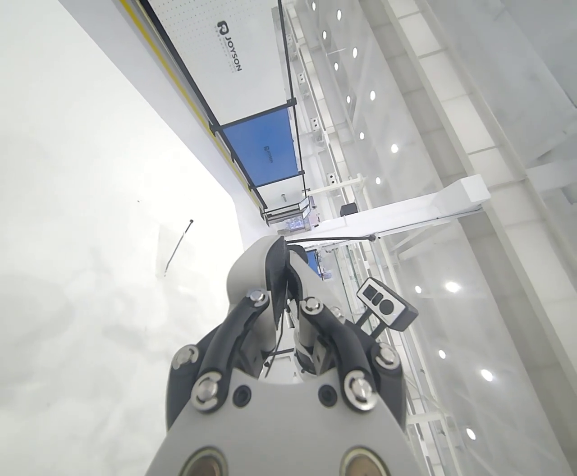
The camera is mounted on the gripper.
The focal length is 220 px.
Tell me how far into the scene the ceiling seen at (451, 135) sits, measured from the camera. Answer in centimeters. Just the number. 315.7
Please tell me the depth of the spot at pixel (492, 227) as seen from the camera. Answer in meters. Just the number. 3.095
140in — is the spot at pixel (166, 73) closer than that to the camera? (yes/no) yes
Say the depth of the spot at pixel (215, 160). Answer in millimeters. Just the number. 2165
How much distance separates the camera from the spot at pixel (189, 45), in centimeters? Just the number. 154.4
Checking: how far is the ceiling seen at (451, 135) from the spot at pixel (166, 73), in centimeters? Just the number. 390.6
